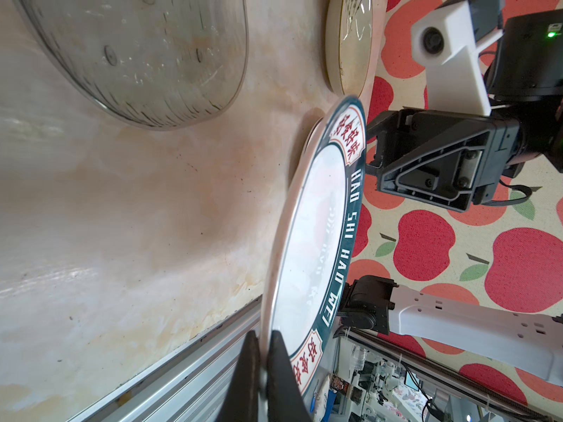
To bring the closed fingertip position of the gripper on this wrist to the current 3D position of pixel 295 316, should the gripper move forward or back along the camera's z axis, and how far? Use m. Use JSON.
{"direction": "forward", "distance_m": 0.060}

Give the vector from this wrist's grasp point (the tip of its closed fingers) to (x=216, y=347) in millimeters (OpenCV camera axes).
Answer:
(-64, 93, 166)

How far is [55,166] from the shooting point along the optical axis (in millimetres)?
112

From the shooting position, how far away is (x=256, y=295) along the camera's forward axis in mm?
313

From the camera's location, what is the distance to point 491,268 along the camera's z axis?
24.58 inches

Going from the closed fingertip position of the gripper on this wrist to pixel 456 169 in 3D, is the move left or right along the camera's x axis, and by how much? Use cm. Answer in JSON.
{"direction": "right", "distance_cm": 14.4}

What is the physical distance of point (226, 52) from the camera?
0.20 meters

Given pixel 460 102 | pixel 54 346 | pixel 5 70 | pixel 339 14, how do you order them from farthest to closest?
pixel 339 14
pixel 460 102
pixel 54 346
pixel 5 70

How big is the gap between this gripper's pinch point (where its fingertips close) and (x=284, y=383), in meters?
0.03

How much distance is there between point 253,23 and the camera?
21.9 cm

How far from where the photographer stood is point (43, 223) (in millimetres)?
112

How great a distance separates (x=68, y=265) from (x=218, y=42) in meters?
0.18

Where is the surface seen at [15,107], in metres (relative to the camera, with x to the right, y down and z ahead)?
(-0.121, -0.044, 0.096)

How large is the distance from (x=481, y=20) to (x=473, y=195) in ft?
0.39

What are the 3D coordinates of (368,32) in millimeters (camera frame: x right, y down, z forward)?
(156, -303, 437)

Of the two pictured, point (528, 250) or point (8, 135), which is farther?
point (528, 250)

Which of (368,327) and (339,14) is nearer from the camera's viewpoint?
(339,14)

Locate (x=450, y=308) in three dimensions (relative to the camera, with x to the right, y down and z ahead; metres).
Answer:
(0.261, 0.141, 0.394)

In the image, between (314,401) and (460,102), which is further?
(314,401)

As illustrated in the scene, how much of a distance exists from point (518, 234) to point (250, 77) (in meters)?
0.70

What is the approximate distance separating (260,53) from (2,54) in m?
0.20

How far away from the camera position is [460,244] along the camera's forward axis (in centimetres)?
64.8

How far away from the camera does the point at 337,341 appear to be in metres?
0.86

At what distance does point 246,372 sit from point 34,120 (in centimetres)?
14.1

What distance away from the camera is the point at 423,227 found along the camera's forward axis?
0.68 m

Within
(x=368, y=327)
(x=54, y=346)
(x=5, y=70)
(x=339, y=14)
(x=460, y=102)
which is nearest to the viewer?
(x=5, y=70)

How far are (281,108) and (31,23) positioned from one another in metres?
0.22
